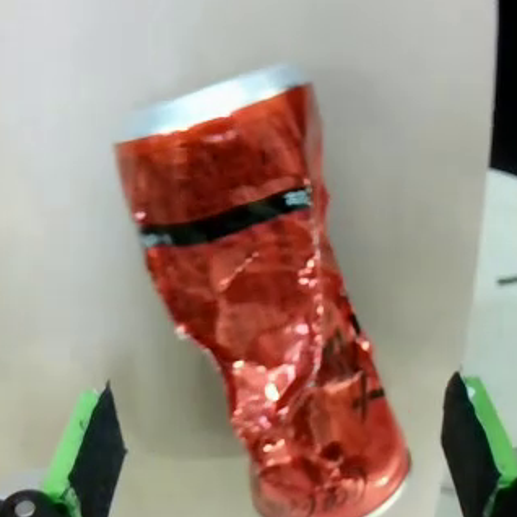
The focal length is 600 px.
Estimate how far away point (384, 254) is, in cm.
18.9
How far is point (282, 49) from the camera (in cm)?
17.0
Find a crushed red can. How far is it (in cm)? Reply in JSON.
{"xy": [221, 165], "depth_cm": 12.3}
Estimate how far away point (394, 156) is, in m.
0.183
